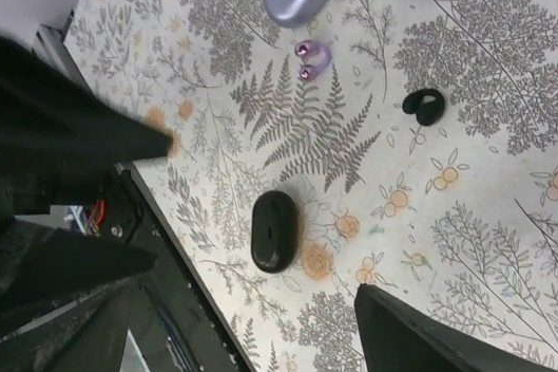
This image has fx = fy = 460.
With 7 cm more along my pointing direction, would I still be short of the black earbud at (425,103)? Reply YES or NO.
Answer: YES
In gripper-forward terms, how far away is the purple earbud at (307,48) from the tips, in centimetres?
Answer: Estimated 25.1 cm.
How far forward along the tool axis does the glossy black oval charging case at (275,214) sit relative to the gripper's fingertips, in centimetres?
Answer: Close to 16.5 cm.
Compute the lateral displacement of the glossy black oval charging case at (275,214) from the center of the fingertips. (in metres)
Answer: 0.025 m to the right or so.
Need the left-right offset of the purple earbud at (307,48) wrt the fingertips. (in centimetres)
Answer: Estimate: 4.8 cm to the right.
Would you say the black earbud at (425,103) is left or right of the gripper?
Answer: Going by the photo, right.
